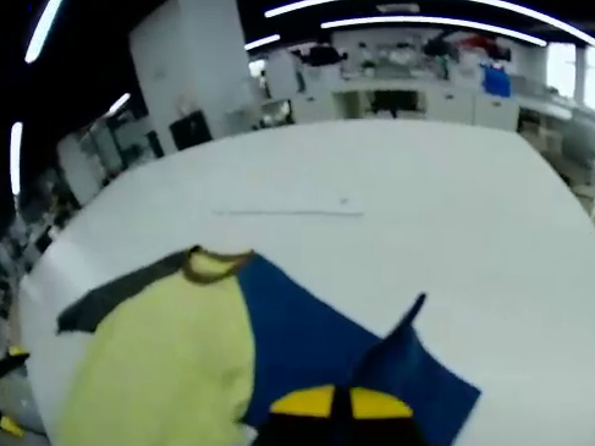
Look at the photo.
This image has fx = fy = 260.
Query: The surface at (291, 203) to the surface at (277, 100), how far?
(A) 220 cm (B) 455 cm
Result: (A) 220 cm
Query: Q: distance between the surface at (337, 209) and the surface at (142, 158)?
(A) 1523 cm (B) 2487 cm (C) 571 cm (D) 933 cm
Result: (C) 571 cm
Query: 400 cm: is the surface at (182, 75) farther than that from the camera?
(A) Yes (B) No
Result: (B) No
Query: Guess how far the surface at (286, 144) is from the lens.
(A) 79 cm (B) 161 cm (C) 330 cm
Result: (A) 79 cm
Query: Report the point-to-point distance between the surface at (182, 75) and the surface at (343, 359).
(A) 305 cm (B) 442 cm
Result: (A) 305 cm
